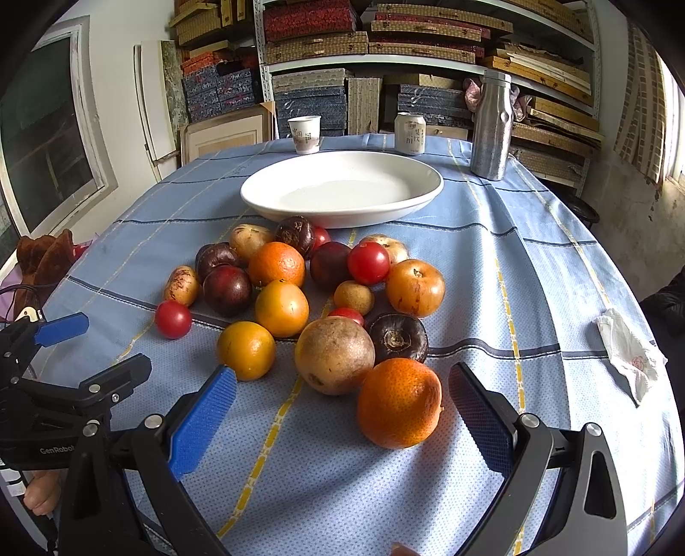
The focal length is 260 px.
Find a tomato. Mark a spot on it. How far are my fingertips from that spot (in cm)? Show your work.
Where the fingertips would meet: pixel (346, 364), depth ≈ 12.9 cm
Tomato: pixel (369, 259), depth ≈ 17.9 cm
Ahead = object depth - fingertip depth = 17.9 - 12.9 = 5.0 cm
Right of the fingertips ≈ 1.6 cm
Down from the fingertips ≈ -5.8 cm
Total distance = √(ahead² + right² + down²) = √(5.0² + 1.6² + (-5.8)²) = 7.8 cm
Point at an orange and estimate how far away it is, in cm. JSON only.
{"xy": [400, 396], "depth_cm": 10.7}
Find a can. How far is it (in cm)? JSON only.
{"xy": [410, 126], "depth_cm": 43.7}
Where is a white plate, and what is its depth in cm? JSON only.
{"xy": [336, 188], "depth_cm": 35.1}
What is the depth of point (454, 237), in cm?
26.3
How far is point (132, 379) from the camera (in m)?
0.11
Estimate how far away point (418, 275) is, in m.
0.18
